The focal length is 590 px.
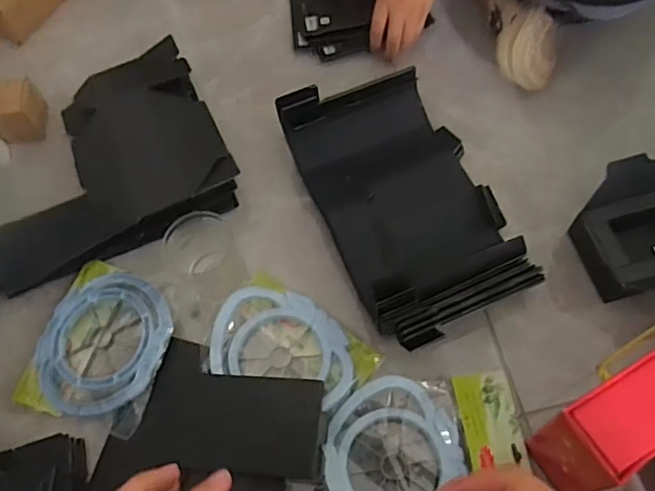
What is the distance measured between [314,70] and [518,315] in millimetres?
442

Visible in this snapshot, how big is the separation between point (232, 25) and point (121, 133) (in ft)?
0.904

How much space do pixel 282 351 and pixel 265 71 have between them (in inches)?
16.40

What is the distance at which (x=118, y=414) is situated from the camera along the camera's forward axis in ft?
2.108

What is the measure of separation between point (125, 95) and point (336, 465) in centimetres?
53.9

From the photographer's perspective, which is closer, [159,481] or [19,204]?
[159,481]

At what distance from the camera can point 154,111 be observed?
0.773 meters

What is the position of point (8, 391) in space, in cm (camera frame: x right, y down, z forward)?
(-37.8, 17.3, 69.6)

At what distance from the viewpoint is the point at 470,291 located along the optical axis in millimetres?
629

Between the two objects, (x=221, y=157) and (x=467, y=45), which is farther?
(x=467, y=45)

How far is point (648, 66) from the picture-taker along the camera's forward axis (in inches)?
38.27

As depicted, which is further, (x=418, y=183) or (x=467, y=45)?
(x=467, y=45)

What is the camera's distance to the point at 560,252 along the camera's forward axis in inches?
28.49

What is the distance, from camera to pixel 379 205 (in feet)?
2.268

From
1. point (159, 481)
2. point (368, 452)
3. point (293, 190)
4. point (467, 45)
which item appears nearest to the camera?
point (159, 481)

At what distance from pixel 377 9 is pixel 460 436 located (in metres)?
0.573

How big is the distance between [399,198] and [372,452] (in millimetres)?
286

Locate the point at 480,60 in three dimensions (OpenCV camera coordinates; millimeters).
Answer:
(232, -281, 890)

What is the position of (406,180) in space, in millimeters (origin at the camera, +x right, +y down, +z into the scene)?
(95, -79, 711)

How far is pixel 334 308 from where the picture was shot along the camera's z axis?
70.8 cm

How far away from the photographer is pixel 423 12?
0.822 meters

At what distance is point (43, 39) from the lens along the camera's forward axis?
0.942m

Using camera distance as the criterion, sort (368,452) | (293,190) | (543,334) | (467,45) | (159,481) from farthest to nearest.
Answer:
(467,45)
(293,190)
(543,334)
(368,452)
(159,481)
